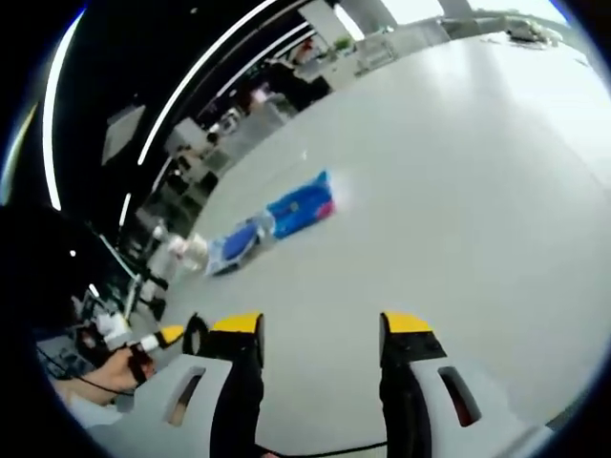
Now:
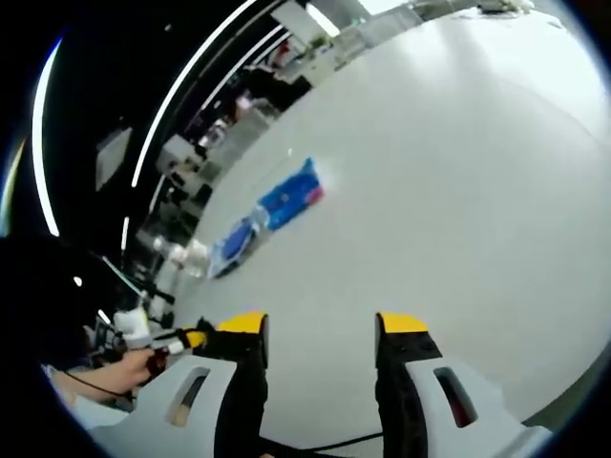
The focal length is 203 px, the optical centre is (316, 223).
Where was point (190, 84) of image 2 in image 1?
[208, 69]
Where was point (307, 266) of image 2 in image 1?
[311, 283]
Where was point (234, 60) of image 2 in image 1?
[255, 51]
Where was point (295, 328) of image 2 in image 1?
[292, 343]
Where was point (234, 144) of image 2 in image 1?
[245, 136]
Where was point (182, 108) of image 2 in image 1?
[198, 92]
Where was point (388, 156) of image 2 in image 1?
[405, 182]
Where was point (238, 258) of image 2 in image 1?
[239, 260]
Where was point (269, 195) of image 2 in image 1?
[278, 202]
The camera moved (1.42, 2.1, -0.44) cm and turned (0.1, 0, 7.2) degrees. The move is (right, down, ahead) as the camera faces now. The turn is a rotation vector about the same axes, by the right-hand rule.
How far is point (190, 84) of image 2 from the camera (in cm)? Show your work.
Same point in image 1: (208, 69)
Lens distortion: too large to triangulate
Depth by eye ≈ 311.5 cm
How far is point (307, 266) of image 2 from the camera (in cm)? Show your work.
Same point in image 1: (311, 283)
Lens distortion: small
Corrected for the turn = (311, 283) rotated by (-0.1, 0, -7.2) degrees = (319, 284)
Parallax in y = 284 - 266 = 18 px
Pixels from centre = 284 - 223 = 61 px
Depth = (focal length * move down - pixels from centre * move ahead) / parallax = (203 * 2.1 - 61 * (-0.44)) / 18 = (426.3 - (-26.84)) / 18 = 453.14 / 18 = 25.2 cm
